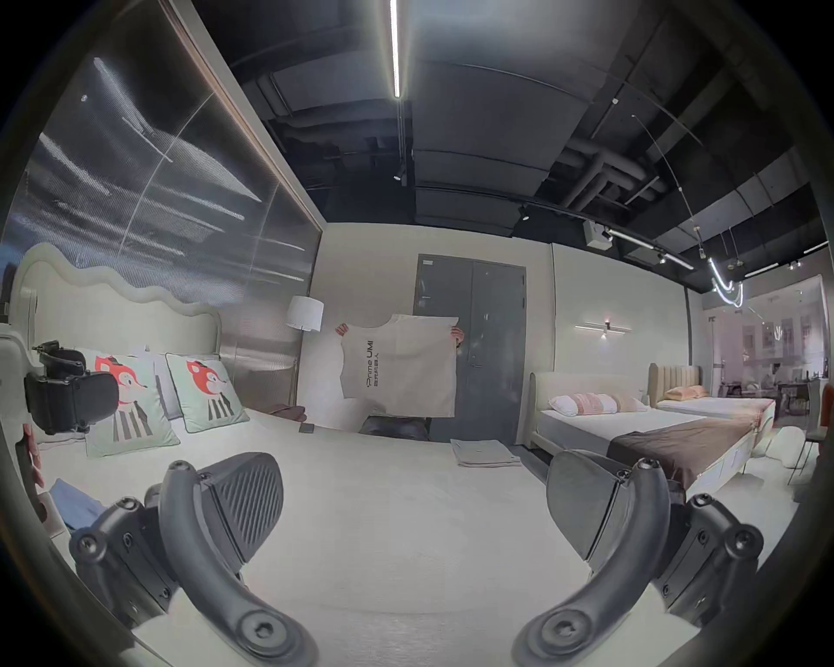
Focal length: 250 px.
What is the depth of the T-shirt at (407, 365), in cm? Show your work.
Physical span ≈ 64.7 cm
Endpoints: (343, 364), (455, 366)
Span in the image = √((455 − 343)² + (366 − 364)²) = 112 px
Distance = focal length × physical span / span in the image = 250 × 64.7 / 112 = 144.4 cm
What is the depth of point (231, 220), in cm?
143.3
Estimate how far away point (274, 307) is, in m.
2.265
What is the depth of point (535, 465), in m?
2.118
